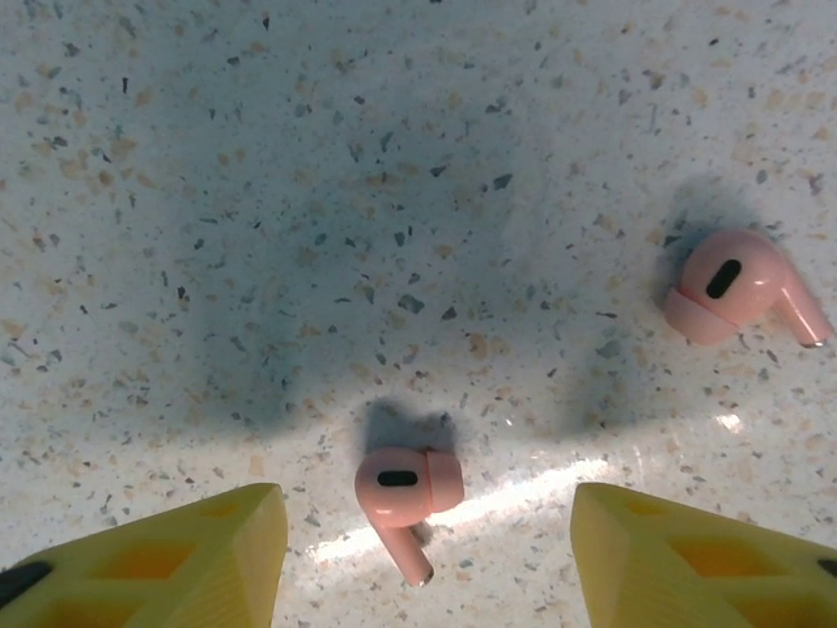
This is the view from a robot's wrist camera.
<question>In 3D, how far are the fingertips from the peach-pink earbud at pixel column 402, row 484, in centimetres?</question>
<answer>around 0.7 centimetres</answer>
